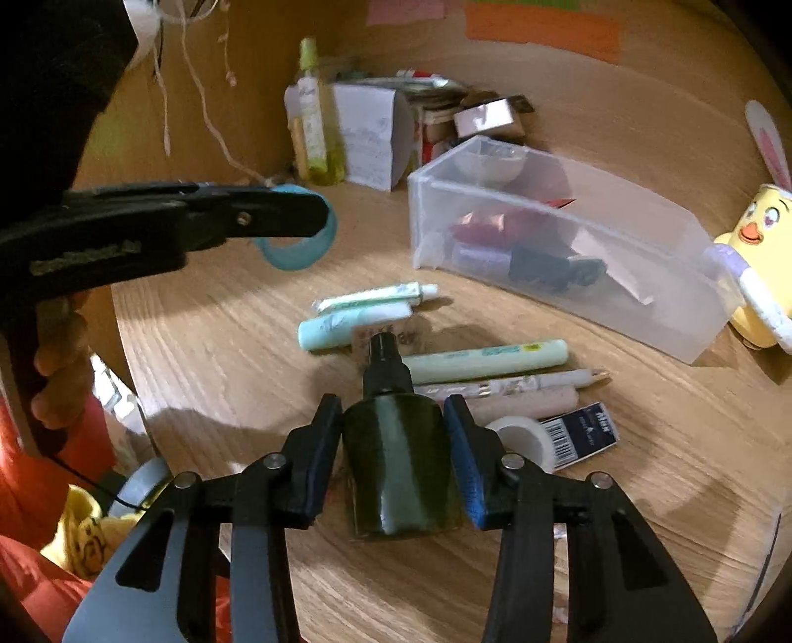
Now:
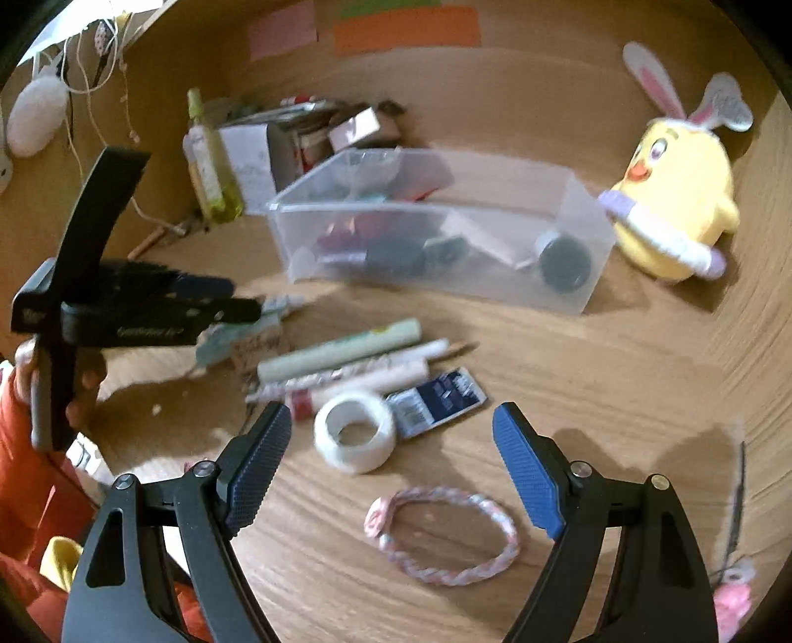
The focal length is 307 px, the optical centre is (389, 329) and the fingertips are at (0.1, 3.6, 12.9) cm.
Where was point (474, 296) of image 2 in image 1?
[603, 324]
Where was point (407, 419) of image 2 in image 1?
[555, 451]
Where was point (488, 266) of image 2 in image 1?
[616, 296]
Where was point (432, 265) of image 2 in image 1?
[572, 283]
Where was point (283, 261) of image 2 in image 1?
[413, 243]
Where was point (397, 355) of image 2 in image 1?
[546, 378]
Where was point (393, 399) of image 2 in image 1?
[544, 428]
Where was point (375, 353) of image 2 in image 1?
[523, 372]
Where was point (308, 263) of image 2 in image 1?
[437, 250]
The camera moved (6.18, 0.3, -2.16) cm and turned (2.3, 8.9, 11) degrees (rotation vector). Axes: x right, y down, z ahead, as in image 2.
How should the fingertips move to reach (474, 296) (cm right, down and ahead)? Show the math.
Match in image 1: (603, 324)
Lens distortion: too large to triangulate
Estimated depth ~ 22.7 cm
Right of the camera ~ 6.5 cm
Down from the camera ~ -2.5 cm
From the fingertips = (right, down, depth) - fingertips = (6.5, -2.5, 22.7) - (0.1, 3.6, 12.9) = (6.4, -6.1, 9.8) cm
Between the fingers? no
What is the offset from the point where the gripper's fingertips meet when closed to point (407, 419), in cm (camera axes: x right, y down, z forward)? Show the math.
Match in image 1: (555, 451)
Lens distortion: too large to triangulate
Estimated depth ~ 15.7 cm
Right of the camera ~ 0.9 cm
Down from the camera ~ 4.8 cm
From the fingertips = (right, down, depth) - fingertips = (0.9, 4.8, 15.7) - (0.1, 3.6, 12.9) = (0.8, 1.2, 2.8) cm
Between the fingers? no
